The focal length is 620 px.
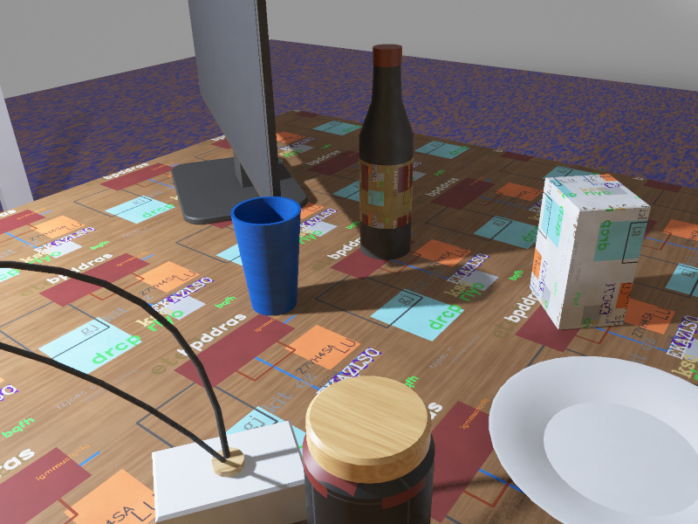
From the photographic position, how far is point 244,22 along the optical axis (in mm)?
605

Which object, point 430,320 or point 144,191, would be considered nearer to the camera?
point 430,320

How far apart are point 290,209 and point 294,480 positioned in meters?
0.291

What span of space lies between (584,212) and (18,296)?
0.575 metres

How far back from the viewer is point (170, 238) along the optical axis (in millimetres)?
777

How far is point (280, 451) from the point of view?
1.364 ft

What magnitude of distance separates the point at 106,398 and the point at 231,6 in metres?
0.416

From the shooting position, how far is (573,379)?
1.679 ft

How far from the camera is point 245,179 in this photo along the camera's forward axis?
34.93 inches

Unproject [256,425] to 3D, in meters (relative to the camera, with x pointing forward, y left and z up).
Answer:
(0.489, 0.073, -0.129)

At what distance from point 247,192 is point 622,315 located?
20.30 inches

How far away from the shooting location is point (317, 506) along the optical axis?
0.293 m

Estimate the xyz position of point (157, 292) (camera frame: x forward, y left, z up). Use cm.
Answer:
(66.7, 20.5, -3.2)

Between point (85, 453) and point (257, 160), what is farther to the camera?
point (257, 160)

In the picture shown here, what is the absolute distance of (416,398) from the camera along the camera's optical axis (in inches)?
11.82

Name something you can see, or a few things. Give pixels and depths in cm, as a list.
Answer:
- monitor (236, 112): 75.3 cm
- box (587, 250): 55.2 cm
- jar (368, 454): 27.0 cm
- bottle (386, 162): 66.1 cm

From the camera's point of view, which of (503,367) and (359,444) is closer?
(359,444)

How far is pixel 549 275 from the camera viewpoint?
1.985 feet
